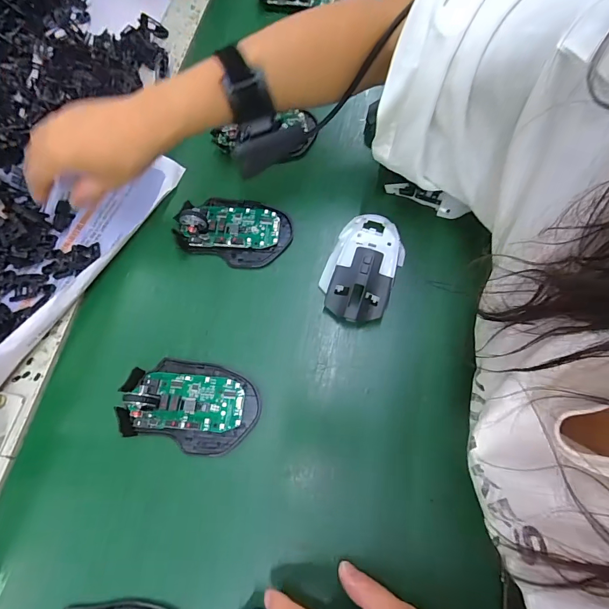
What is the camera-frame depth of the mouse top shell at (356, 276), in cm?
35.4
